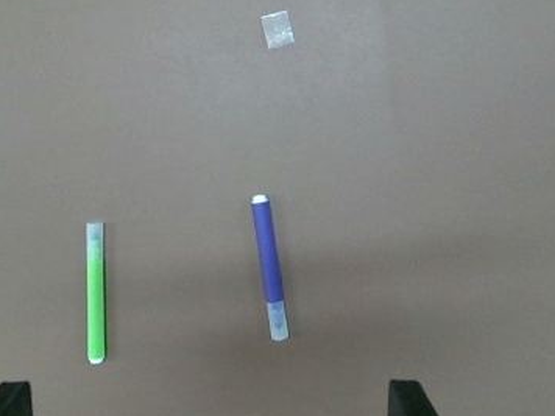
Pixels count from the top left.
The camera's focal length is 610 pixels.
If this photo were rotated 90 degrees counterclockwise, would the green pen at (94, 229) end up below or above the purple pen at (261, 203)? below
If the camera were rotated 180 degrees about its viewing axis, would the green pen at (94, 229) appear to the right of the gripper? yes
